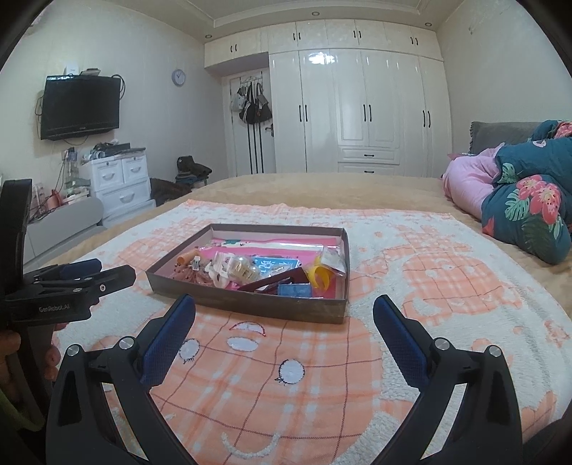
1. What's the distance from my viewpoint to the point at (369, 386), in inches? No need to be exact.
Maybe 6 inches.
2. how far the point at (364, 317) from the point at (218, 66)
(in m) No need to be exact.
Around 3.55 meters.
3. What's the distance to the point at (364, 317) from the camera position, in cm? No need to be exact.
Depth: 25 centimeters.
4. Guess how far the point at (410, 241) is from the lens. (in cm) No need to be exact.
I'd say 43 centimeters.
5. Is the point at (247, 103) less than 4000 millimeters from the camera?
yes
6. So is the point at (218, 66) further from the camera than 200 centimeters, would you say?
yes
